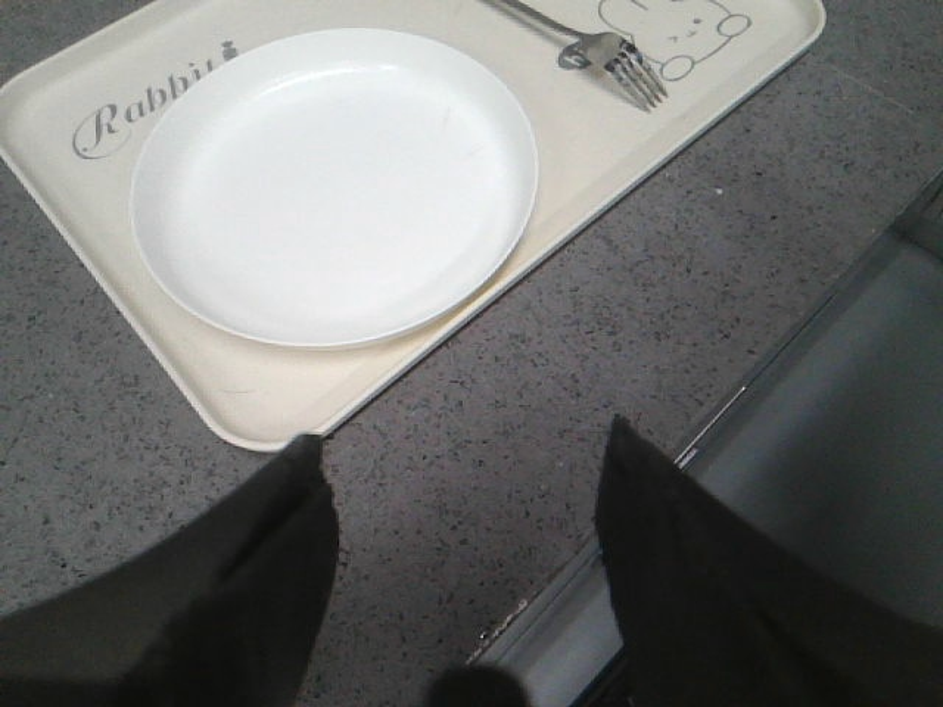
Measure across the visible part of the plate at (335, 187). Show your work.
Physical size ~ 18.4 cm
Edge pixels: (131, 187), (535, 187)
Size in the image = 535 - 131 = 404 px
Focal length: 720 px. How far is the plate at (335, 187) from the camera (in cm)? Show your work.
Distance from the camera = focal length * physical size / size in the image = 720 * 18.4 / 404 = 32.8 cm
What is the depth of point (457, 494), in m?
0.277
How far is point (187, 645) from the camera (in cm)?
6.9
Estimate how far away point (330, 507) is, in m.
0.114
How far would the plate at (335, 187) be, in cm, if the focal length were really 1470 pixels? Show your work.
Distance from the camera = focal length * physical size / size in the image = 1470 * 18.4 / 404 = 67.0 cm
